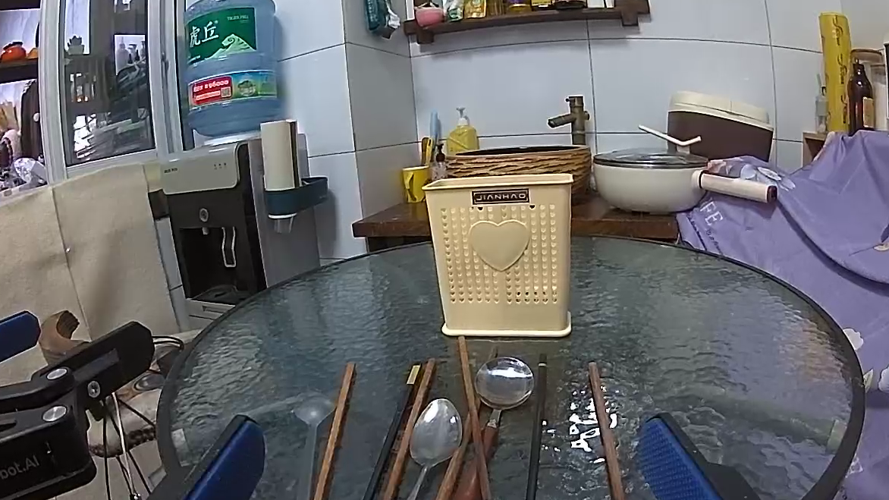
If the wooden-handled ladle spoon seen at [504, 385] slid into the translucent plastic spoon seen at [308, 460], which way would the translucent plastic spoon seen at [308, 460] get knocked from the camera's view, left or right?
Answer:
left
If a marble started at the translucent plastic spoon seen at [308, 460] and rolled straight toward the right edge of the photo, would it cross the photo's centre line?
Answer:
yes
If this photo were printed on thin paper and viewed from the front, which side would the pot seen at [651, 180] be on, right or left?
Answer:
right
